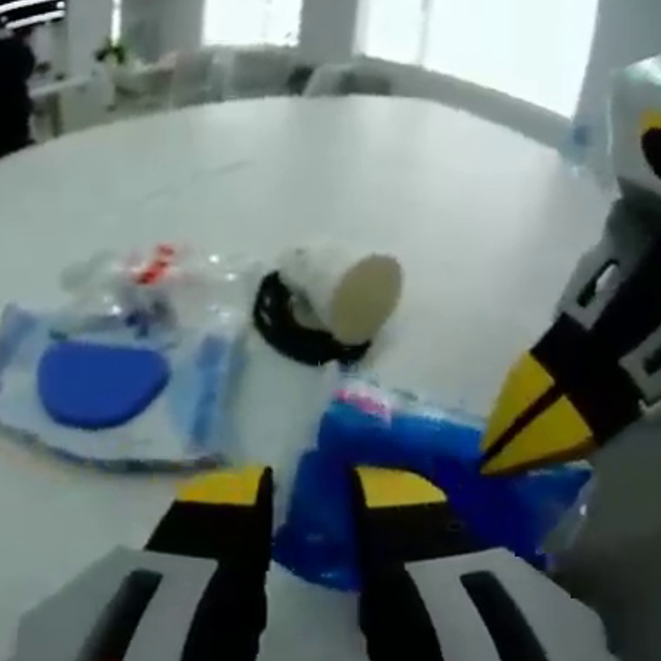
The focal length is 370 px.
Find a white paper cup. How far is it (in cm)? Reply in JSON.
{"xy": [348, 286], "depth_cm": 24.7}
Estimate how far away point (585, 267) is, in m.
0.121
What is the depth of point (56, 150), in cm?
66.9
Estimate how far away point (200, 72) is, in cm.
215.1
